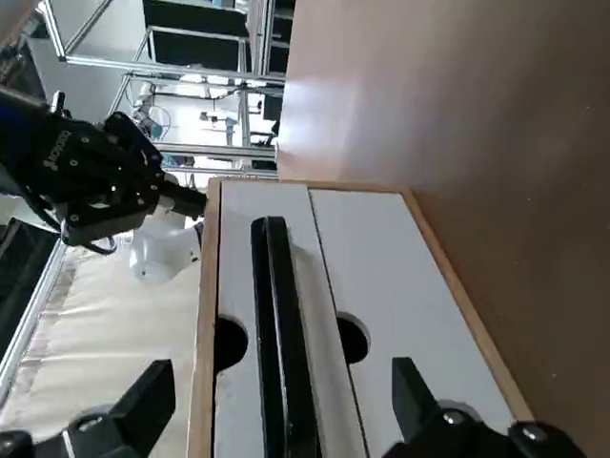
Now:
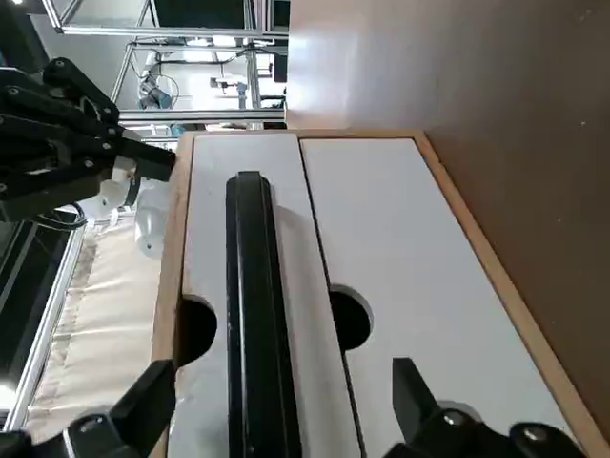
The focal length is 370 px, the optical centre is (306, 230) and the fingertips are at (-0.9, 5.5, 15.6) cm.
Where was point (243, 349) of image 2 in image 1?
[280, 356]
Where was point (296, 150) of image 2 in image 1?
[307, 198]
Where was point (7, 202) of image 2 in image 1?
[74, 229]
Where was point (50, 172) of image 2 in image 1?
[112, 207]
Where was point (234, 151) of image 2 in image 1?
[256, 196]
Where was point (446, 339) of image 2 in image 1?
[427, 358]
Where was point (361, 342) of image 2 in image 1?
[361, 358]
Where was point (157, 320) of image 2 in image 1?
[201, 333]
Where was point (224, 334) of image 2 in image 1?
[255, 346]
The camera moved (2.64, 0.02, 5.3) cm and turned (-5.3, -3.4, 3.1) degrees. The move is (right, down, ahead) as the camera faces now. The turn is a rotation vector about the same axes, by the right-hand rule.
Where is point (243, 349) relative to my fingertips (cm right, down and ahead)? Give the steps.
Match in image 1: (280, 356)
Lens distortion: small
Corrected for the turn = (280, 356) rotated by (5.3, 3.4, -3.1) degrees = (308, 319)
Shift in x = 308 - 243 = 65 px
Pixels from centre = 308 - 306 = 2 px
Depth = (focal length × move right - pixels from centre × move ahead) / shift = (370 × 2.64 - 2 × 5.3) / 65 = (976.8 - 10.6) / 65 = 966.2 / 65 = 14.9 cm
Right of the camera = (x - centre x) × depth / focal length = (243 - 306) × 14.9 / 370 = -2.5 cm
Down from the camera = (y - centre y) × depth / focal length = (349 - 230) × 14.9 / 370 = 4.8 cm
Offset = (right, down, depth) - fingertips = (-2.5, 4.8, 14.9) - (-0.9, 5.5, 15.6) = (-1.6, -0.7, -0.7) cm
Between the fingers? yes
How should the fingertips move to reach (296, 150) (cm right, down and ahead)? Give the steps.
Match in image 1: (307, 198)
Lens distortion: small
Corrected for the turn = (307, 198) rotated by (5.3, 3.4, -3.1) degrees = (326, 162)
Shift in x = 326 - 296 = 30 px
Pixels from centre = 326 - 306 = 20 px
Depth = (focal length × move right - pixels from centre × move ahead) / shift = (370 × 2.64 - 20 × 5.3) / 30 = (976.8 - 106) / 30 = 870.8 / 30 = 29.0 cm
Right of the camera = (x - centre x) × depth / focal length = (296 - 306) × 29.0 / 370 = -0.8 cm
Down from the camera = (y - centre y) × depth / focal length = (150 - 230) × 29.0 / 370 = -6.3 cm
Offset = (right, down, depth) - fingertips = (-0.8, -6.3, 29.0) - (-0.9, 5.5, 15.6) = (0.1, -11.8, 13.4) cm
Between the fingers? no
